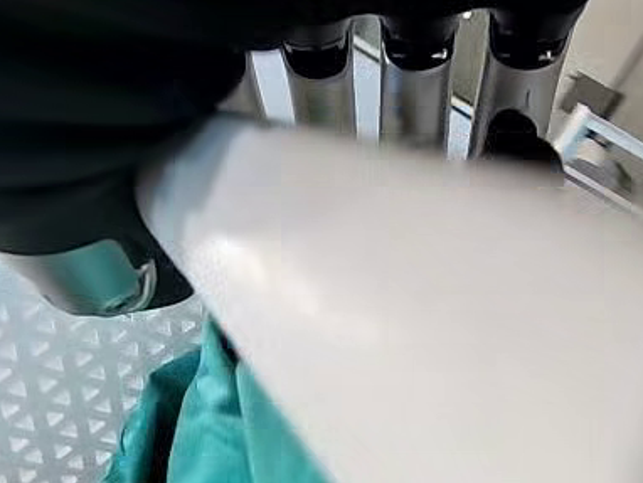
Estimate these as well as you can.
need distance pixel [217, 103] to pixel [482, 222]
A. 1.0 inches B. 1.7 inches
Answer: B.
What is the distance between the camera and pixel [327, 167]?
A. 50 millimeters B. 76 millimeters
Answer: B.
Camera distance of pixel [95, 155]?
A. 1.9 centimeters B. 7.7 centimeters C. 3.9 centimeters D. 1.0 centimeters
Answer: B.
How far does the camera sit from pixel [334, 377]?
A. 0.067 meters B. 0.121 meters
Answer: A.
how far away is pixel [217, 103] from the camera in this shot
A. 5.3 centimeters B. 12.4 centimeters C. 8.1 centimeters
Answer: C.
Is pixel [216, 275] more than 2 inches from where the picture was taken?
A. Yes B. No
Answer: A.
